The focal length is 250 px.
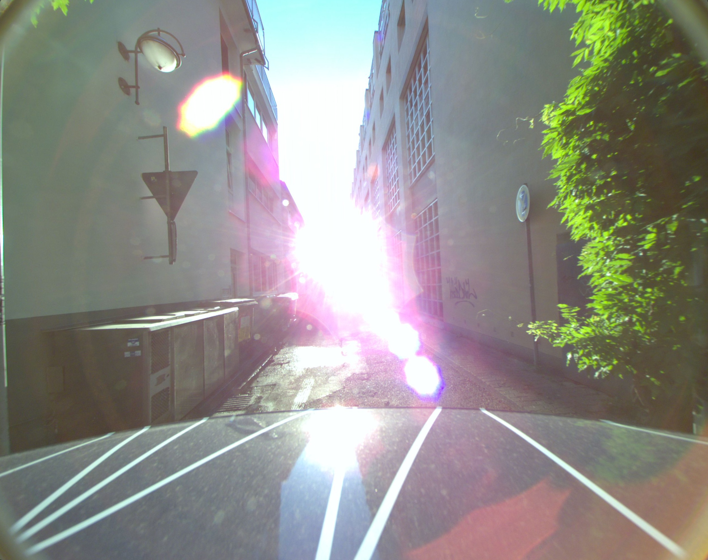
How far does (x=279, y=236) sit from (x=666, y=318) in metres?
12.7

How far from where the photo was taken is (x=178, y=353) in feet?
9.94

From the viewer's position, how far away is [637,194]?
1567mm

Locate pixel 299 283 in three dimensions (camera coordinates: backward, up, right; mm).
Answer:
(-17901, -87, -4008)

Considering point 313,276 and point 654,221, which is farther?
point 313,276

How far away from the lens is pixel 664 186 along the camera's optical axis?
4.81 feet

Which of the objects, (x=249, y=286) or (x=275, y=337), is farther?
(x=275, y=337)

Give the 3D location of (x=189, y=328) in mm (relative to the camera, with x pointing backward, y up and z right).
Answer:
(-3571, -653, -2375)

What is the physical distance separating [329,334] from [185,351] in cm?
642

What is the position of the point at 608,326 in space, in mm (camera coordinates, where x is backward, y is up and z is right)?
(-1841, -320, 1871)

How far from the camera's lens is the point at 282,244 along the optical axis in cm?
1310

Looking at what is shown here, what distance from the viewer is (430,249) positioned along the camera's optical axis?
1154 centimetres

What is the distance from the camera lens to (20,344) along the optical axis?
225 cm

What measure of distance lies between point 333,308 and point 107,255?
17.4 m

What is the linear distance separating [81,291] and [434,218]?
9042 millimetres

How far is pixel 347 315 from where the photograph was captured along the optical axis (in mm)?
15218

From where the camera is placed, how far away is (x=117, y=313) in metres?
3.30

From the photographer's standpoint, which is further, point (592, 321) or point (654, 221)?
point (592, 321)

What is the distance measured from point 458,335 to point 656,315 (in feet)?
17.7

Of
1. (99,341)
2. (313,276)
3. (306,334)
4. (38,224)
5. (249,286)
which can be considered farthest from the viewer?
(313,276)

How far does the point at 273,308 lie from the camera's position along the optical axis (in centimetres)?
882

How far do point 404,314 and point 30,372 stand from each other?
1122cm

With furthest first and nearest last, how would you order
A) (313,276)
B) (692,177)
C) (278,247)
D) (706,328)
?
(313,276)
(278,247)
(706,328)
(692,177)
